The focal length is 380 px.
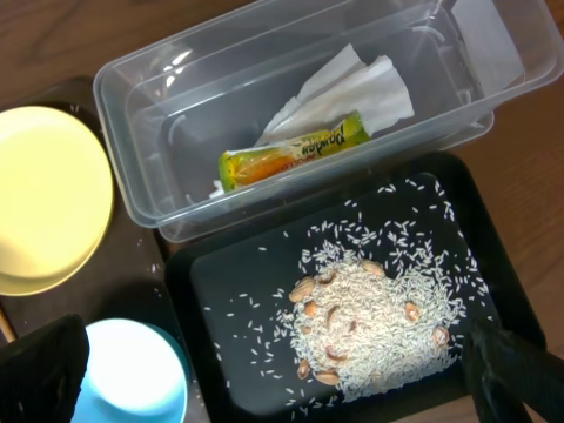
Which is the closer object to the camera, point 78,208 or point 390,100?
point 390,100

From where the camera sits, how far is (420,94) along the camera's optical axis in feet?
1.19

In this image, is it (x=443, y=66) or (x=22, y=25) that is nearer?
(x=443, y=66)

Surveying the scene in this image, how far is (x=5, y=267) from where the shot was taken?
374mm

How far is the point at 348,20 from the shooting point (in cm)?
33.8

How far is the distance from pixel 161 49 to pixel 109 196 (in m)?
0.15

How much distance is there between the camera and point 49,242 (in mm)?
373

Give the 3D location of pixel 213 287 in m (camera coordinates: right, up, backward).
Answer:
(-0.064, -0.070, -0.353)

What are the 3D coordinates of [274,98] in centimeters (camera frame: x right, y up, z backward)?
(-0.8, 11.0, -37.1)

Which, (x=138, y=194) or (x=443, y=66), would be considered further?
(x=443, y=66)

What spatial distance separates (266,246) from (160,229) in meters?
0.10

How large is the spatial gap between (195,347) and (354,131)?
0.24 metres

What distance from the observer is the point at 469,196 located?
0.34 metres

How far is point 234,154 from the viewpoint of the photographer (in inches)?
12.75

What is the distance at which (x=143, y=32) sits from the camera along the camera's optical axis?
15.45 inches

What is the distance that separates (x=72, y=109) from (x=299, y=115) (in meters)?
0.24

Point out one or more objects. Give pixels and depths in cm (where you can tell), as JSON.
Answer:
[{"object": "rice", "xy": [369, 317], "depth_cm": 33.8}, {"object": "black bin", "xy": [227, 282], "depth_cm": 35.3}, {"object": "wrapper", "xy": [291, 153], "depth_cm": 33.1}, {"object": "clear bin", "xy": [133, 106]}]

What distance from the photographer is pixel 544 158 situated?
349 mm
